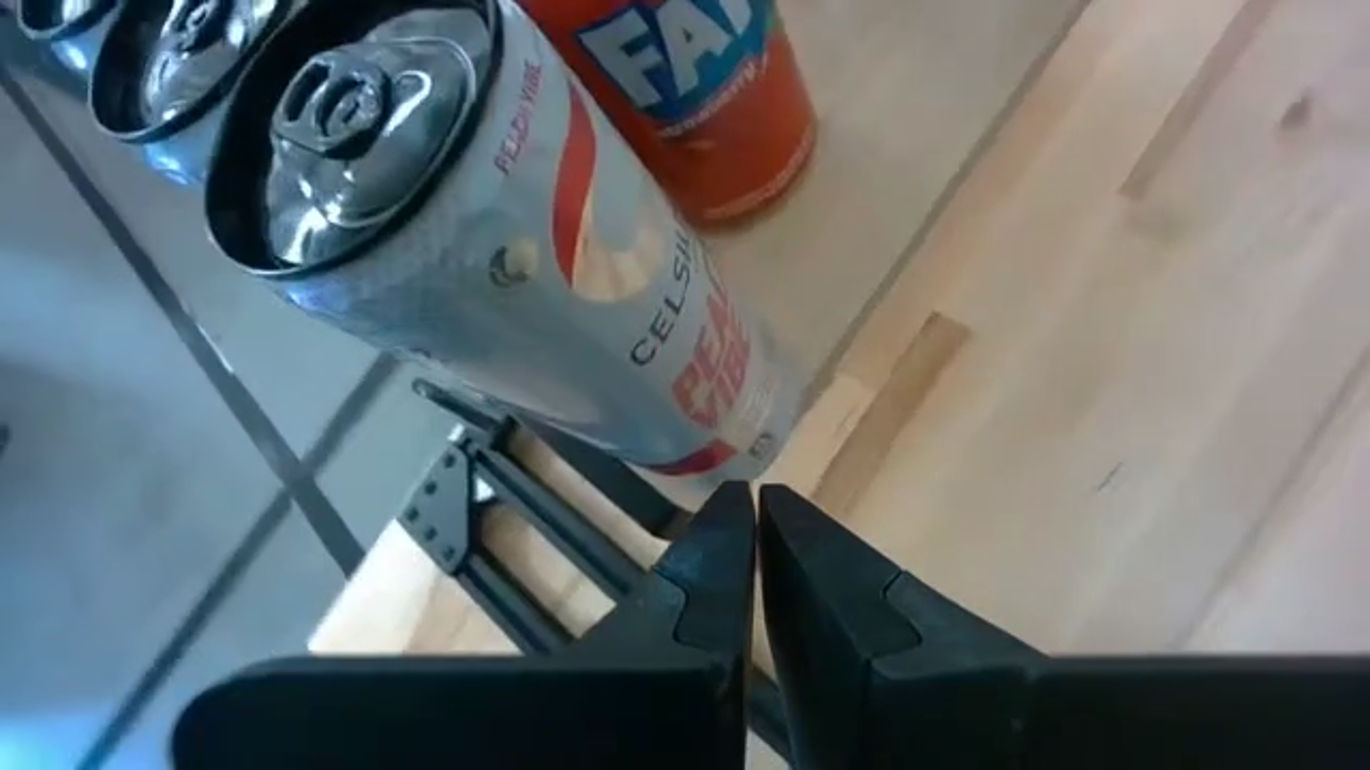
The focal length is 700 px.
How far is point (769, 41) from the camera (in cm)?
18.9
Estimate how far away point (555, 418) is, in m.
0.139
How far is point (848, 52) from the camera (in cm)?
24.7
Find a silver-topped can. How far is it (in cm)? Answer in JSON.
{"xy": [435, 199], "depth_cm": 8.8}
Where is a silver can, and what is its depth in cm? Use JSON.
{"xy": [183, 43], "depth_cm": 12.6}
